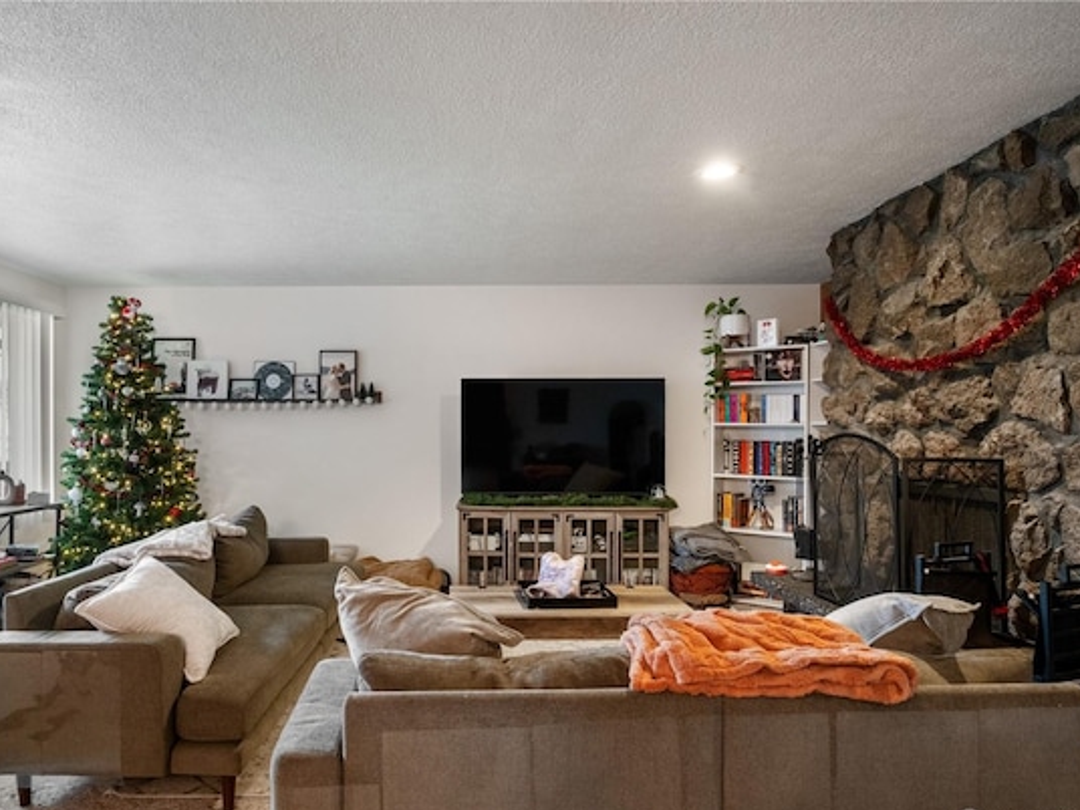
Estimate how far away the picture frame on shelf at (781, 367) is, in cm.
503.9
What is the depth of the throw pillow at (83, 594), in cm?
253.9
